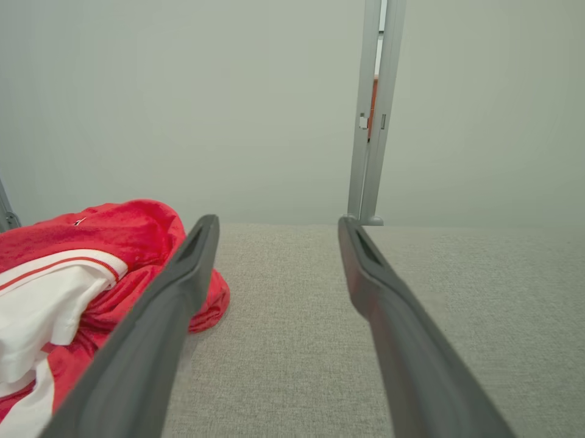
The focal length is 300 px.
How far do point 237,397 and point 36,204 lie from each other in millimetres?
913

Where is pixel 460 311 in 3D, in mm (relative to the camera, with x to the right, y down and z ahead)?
(164, 91, 305)

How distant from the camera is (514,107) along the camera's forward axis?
0.670 m

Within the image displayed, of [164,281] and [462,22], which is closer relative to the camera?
[164,281]

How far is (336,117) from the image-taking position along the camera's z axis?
0.686 metres

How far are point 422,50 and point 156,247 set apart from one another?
65.6 centimetres

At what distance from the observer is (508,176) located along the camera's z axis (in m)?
0.739

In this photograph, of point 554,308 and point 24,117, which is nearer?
point 554,308

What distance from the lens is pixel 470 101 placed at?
0.666 meters

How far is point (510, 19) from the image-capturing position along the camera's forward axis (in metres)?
0.595

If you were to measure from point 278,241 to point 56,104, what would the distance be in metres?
0.682

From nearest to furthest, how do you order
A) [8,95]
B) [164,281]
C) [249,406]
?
[164,281] < [249,406] < [8,95]

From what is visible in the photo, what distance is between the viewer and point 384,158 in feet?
2.385

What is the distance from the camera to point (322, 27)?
605 millimetres

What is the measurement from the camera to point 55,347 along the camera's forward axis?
18.9 cm

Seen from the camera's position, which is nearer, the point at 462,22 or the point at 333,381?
the point at 333,381

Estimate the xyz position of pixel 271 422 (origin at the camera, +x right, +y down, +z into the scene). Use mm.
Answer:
(-15, 143, 210)

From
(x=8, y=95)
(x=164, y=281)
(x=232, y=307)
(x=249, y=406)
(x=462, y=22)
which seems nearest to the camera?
(x=164, y=281)

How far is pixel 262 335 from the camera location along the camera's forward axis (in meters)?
0.274

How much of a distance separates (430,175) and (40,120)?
3.228ft

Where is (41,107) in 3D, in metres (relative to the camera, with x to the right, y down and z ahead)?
(-0.625, -0.278, 0.666)

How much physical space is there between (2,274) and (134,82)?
588 millimetres

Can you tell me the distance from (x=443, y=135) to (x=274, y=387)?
0.673 meters
